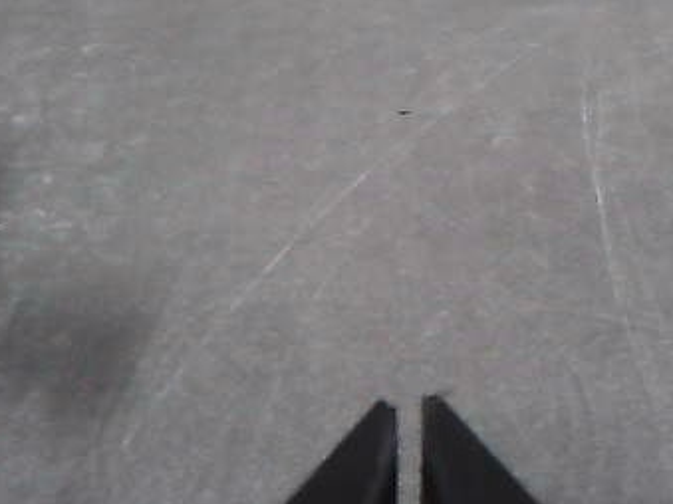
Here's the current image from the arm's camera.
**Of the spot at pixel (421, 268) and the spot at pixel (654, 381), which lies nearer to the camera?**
spot at pixel (654, 381)

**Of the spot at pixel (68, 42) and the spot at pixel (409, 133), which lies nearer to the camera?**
spot at pixel (409, 133)

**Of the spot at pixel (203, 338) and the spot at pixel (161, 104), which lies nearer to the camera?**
spot at pixel (203, 338)

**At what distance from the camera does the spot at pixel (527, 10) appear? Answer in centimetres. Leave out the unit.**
55.8

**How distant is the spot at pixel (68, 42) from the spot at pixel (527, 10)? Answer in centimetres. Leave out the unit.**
27.8

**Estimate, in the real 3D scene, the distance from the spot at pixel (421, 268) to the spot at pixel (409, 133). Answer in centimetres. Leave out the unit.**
10.7

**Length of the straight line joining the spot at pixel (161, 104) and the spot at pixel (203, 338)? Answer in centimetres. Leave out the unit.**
18.2

